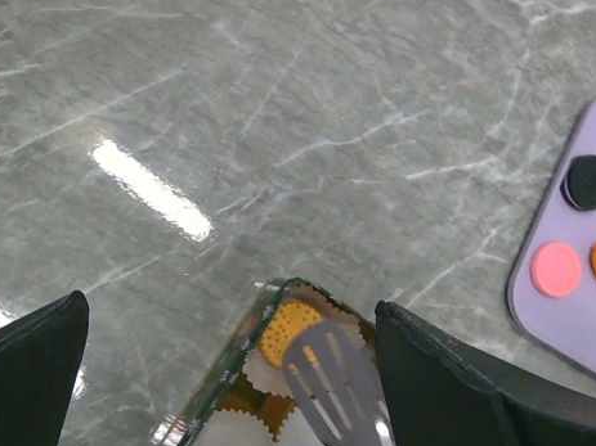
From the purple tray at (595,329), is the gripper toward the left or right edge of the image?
left

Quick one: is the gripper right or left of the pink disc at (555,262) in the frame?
left

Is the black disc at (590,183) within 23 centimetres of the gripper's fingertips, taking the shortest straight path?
No.

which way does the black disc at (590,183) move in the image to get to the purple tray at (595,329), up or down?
down

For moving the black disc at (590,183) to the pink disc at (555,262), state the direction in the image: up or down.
down

